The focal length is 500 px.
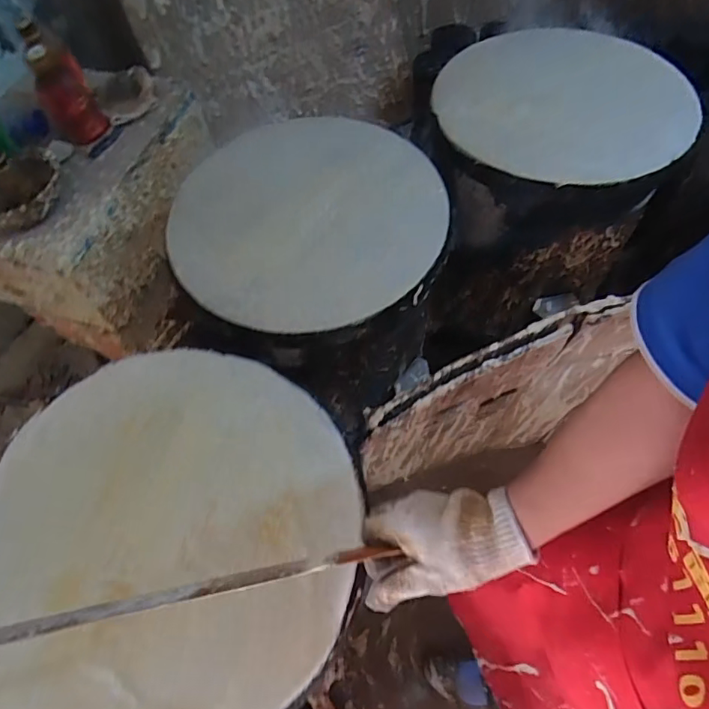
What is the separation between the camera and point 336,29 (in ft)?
4.101

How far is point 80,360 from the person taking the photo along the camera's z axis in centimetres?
138.2

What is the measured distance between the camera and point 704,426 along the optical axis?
0.268 m

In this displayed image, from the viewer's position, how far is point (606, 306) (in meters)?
0.705

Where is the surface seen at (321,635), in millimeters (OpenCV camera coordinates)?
(-31, 256, 457)

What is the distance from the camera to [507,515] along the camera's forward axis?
404 millimetres

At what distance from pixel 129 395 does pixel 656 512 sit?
516 mm

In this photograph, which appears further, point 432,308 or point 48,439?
point 432,308

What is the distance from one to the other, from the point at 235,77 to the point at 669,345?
1.212 m

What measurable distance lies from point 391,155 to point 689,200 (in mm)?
556

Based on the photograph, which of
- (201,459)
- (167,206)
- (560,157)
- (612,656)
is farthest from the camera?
(167,206)

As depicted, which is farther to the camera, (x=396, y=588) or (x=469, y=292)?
(x=469, y=292)

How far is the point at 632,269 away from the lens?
3.248ft

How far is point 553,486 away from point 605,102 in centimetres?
68.8

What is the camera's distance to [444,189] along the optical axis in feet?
2.335

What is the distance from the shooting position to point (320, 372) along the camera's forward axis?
29.33 inches

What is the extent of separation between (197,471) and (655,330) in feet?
1.418

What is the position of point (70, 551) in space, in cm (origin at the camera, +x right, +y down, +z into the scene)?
(-28.7, 19.9, 49.7)

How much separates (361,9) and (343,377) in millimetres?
1012

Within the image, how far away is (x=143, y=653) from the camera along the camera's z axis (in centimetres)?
44.2

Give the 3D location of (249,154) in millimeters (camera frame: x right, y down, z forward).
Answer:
(-154, -294, 732)

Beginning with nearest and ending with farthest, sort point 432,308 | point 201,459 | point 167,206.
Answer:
point 201,459 < point 167,206 < point 432,308

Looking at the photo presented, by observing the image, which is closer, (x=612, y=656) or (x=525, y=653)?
(x=612, y=656)
